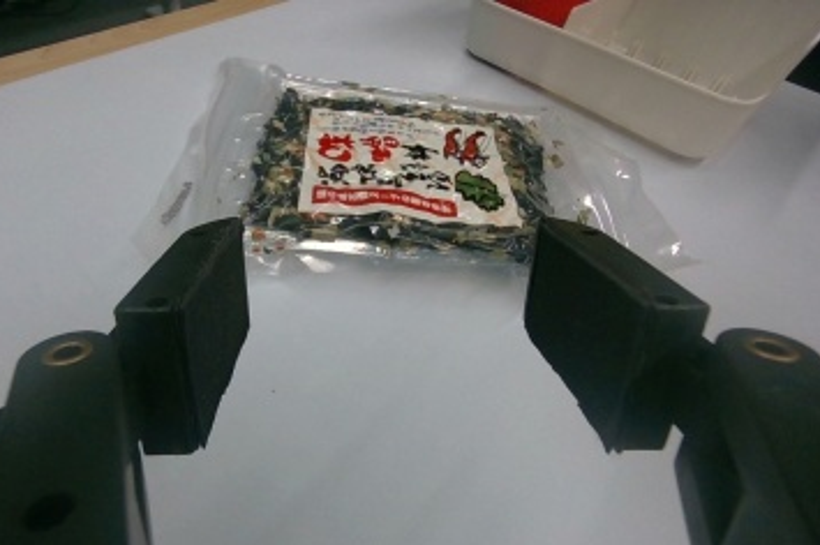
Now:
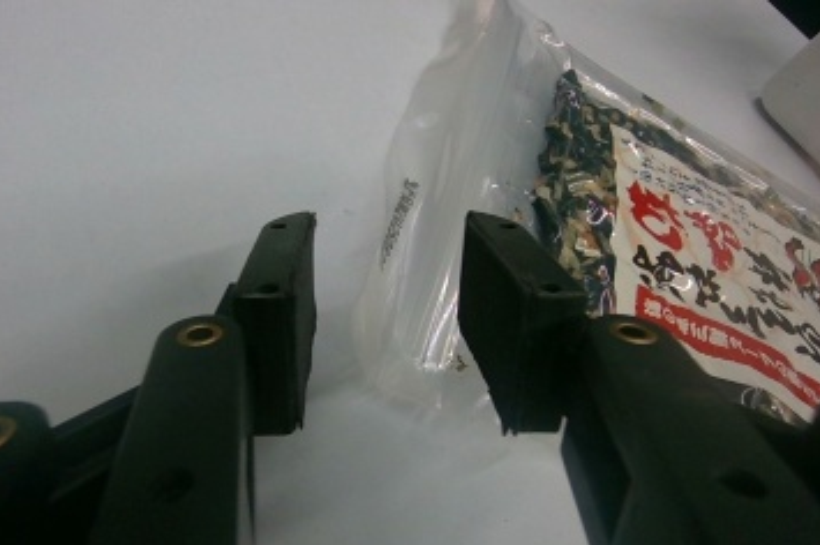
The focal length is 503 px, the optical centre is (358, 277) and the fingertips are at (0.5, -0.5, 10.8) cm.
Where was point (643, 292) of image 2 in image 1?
[316, 188]
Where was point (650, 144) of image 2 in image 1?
[342, 109]
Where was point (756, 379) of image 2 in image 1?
[385, 208]
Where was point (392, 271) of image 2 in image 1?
[173, 224]
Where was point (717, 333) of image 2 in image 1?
[362, 193]
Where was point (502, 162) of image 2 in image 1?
[233, 155]
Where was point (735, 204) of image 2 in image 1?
[404, 123]
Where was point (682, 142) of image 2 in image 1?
[371, 100]
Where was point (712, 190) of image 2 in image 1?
[386, 121]
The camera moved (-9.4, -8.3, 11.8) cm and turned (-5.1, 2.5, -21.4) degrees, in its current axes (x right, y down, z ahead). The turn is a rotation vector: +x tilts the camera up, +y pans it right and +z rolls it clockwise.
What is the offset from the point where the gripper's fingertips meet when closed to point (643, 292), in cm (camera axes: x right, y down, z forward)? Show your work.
Same point in image 1: (316, 188)
Lens distortion: small
Without the rotation = (316, 188) rotated by (5.1, -2.5, 21.4) degrees = (338, 128)
Disparity in x = 338 - 643 = -305 px
Pixels from centre = 338 - 358 = -20 px
Depth = (focal length * move right - pixels from centre * move ahead) / disparity = (503 * (-9.4) - (-20) * 11.8) / (-305) = (-4728.2 - (-236)) / (-305) = -4492.2 / (-305) = 14.7 cm
Right of the camera = (x - centre x) * depth / focal length = (643 - 358) * 14.7 / 503 = 8.3 cm
Down from the camera = (y - centre y) * depth / focal length = (292 - 277) * 14.7 / 503 = 0.4 cm
From the fingertips = (right, down, depth) - fingertips = (8.3, 0.4, 14.7) - (0.5, -0.5, 10.8) = (7.8, 0.9, 3.9) cm
If I closed now, would that point be between the fingertips? no
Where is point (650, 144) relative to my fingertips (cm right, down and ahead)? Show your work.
Same point in image 1: (342, 109)
Lens distortion: small
Without the rotation = (342, 109) rotated by (5.1, -2.5, 21.4) degrees = (393, 61)
Disparity in x = 393 - 650 = -257 px
Pixels from centre = 393 - 358 = 35 px
Depth = (focal length * move right - pixels from centre * move ahead) / disparity = (503 * (-9.4) - 35 * 11.8) / (-257) = (-4728.2 - 413) / (-257) = -5141.2 / (-257) = 20.0 cm
Right of the camera = (x - centre x) * depth / focal length = (650 - 358) * 20.0 / 503 = 11.6 cm
Down from the camera = (y - centre y) * depth / focal length = (144 - 277) * 20.0 / 503 = -5.3 cm
From the fingertips = (right, down, depth) - fingertips = (11.6, -5.3, 20.0) - (0.5, -0.5, 10.8) = (11.1, -4.8, 9.2) cm
If I closed now, would that point be between the fingertips? no
